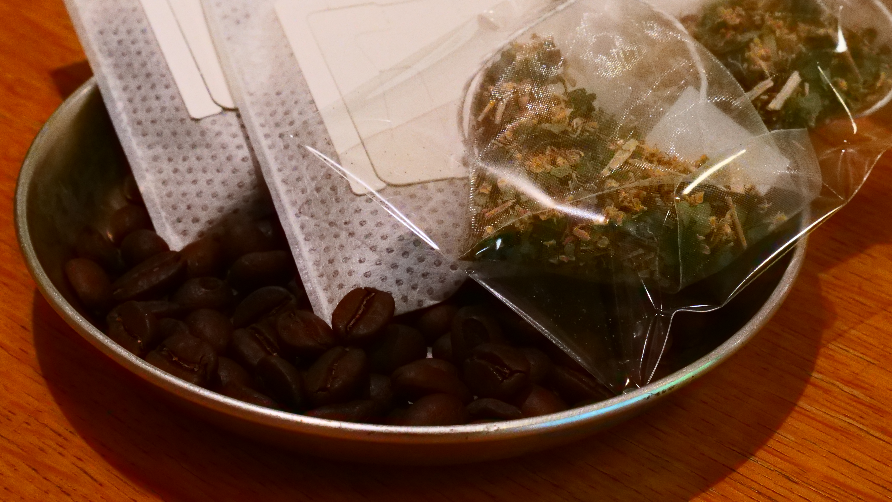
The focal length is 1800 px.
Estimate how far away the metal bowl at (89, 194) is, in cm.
30.1
